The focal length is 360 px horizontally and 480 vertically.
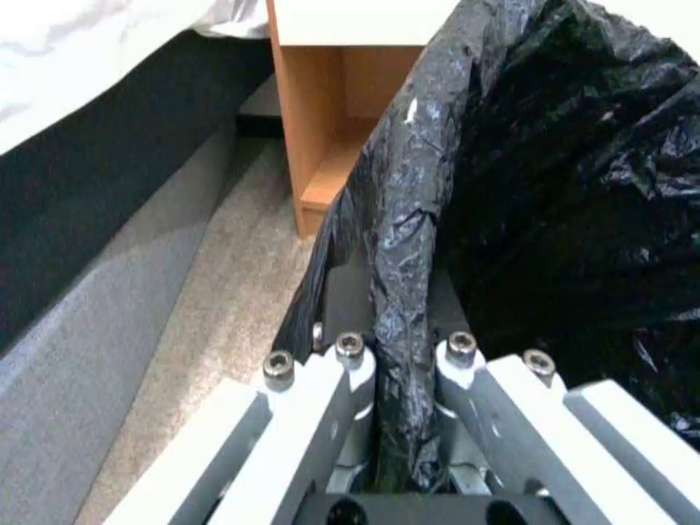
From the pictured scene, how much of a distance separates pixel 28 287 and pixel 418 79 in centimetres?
38.3

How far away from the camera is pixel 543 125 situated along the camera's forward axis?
17.4cm

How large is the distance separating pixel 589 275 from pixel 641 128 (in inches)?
2.67

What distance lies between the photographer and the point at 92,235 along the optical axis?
0.38 metres

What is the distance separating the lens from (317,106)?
68.7cm

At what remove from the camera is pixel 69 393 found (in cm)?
38.1

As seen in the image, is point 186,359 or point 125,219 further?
point 186,359

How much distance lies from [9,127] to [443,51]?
1.055 ft

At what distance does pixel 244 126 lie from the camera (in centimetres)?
101.0

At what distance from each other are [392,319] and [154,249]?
1.751 feet

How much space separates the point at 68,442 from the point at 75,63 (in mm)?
297

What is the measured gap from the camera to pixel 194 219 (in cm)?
68.1

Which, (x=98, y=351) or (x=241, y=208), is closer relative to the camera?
(x=98, y=351)

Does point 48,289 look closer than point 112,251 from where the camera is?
Yes

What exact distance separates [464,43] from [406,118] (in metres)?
0.03

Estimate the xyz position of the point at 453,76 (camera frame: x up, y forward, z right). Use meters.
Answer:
(0.045, 0.115, 0.034)

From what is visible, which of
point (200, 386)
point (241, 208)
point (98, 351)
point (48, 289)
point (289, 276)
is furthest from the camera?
point (241, 208)

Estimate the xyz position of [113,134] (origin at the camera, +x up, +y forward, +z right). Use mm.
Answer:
(105, 382, -257)

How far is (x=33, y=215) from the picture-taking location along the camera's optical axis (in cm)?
31.4

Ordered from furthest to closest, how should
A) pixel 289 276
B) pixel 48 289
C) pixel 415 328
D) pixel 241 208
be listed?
pixel 241 208
pixel 289 276
pixel 48 289
pixel 415 328

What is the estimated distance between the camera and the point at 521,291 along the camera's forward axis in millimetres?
229

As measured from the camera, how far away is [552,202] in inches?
7.90

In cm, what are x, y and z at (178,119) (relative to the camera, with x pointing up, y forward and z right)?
(14.8, 48.5, -23.5)
